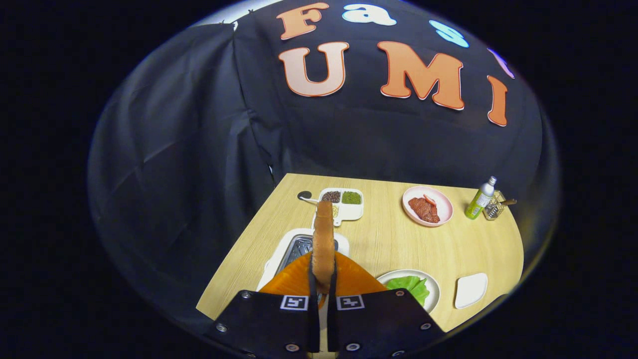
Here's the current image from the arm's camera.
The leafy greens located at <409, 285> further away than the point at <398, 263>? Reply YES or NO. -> NO
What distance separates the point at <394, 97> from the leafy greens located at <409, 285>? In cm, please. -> 72.0 centimeters
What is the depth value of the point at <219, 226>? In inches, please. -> 29.9 inches
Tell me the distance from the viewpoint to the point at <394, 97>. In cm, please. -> 52.1 centimeters
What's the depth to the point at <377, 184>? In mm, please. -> 670 millimeters
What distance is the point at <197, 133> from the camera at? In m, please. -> 0.534 meters
